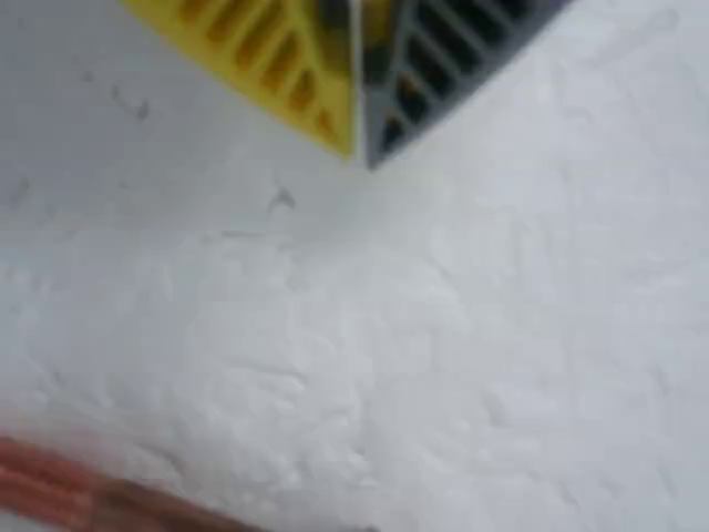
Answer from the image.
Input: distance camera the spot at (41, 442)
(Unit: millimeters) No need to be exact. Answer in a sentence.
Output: The camera is 157 mm from the spot at (41, 442).
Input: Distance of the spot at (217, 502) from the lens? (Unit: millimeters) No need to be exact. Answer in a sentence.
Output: It's roughly 149 mm from the lens.
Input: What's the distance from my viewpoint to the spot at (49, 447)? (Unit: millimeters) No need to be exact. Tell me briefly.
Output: Depth: 156 mm.
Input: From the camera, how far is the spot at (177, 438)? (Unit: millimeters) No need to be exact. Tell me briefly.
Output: Depth: 155 mm.
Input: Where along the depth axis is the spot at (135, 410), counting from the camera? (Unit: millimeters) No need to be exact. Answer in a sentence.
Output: I'd say 158 mm.
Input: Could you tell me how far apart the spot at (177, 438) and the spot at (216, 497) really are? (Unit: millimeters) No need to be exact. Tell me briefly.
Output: 21 mm or so.
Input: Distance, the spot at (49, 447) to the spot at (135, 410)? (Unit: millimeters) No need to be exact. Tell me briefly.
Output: Around 28 mm.
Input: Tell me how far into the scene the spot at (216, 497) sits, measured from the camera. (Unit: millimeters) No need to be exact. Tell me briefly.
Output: Estimated at 149 mm.
